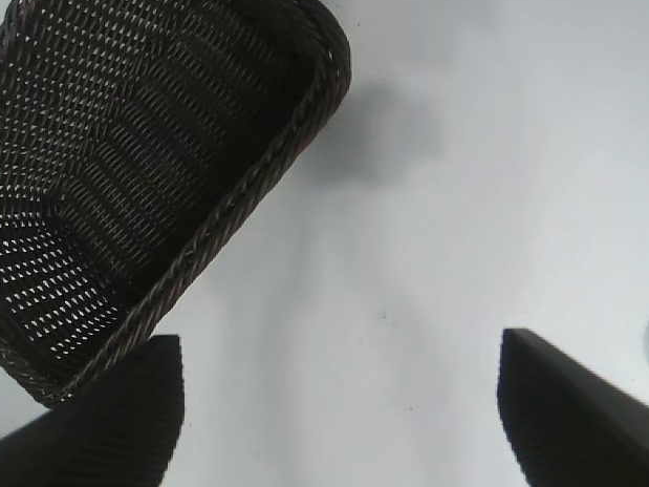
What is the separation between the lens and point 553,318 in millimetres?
305

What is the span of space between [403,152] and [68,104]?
22.3cm

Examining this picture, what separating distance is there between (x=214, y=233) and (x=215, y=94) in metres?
0.130

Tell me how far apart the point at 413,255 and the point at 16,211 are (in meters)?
0.270

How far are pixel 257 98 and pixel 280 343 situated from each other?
0.526 ft

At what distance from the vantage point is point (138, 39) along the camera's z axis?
1.160 feet

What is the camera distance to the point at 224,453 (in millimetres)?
370

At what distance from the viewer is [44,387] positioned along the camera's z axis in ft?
1.040

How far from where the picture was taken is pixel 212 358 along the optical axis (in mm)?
372

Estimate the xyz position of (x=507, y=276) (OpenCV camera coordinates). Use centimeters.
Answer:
(10.6, 1.9, 31.1)

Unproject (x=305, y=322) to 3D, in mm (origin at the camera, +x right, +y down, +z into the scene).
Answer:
(-12, 52, 350)

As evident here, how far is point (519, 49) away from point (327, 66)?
0.130 meters

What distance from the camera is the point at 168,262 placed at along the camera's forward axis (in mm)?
373

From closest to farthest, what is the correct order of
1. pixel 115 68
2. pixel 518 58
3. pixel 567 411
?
pixel 567 411 < pixel 518 58 < pixel 115 68

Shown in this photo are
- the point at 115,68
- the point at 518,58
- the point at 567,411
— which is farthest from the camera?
the point at 115,68

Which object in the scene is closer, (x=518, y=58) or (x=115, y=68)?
(x=518, y=58)

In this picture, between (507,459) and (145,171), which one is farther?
(145,171)

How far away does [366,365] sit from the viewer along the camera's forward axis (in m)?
0.339

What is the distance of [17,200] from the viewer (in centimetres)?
37.2

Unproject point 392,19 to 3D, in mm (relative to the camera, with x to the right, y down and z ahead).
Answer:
(42, -137, 328)

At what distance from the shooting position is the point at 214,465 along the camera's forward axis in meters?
0.372

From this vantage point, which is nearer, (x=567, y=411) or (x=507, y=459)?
(x=567, y=411)

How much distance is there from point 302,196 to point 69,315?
170 millimetres
